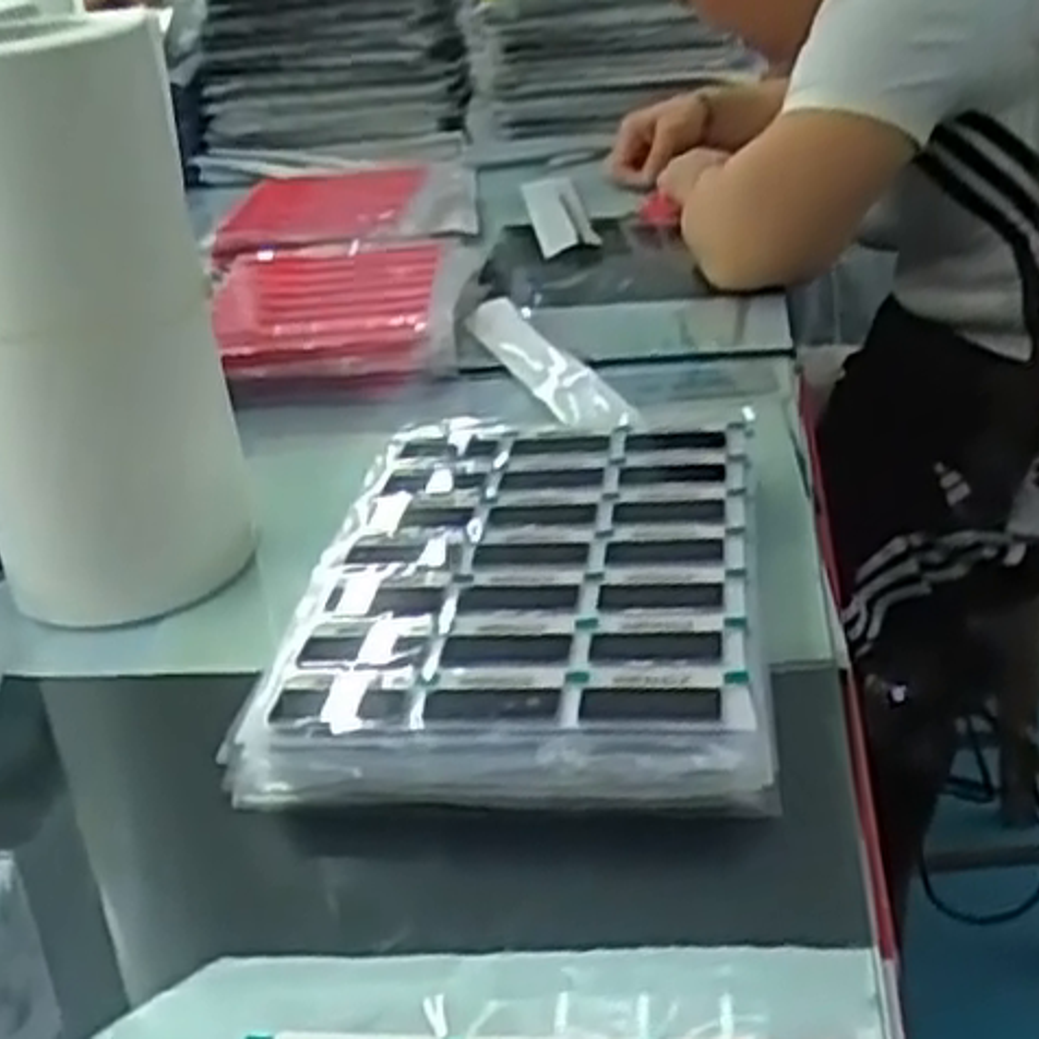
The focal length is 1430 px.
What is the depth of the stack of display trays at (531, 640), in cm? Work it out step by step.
Opposite edges: (217, 756), (775, 756)
Physical size ≈ 26.3 cm
Apparent size = 775 − 217 = 558 px
Depth = focal length × physical size ÷ apparent size = 1430 × 26.3 ÷ 558 = 67.4 cm
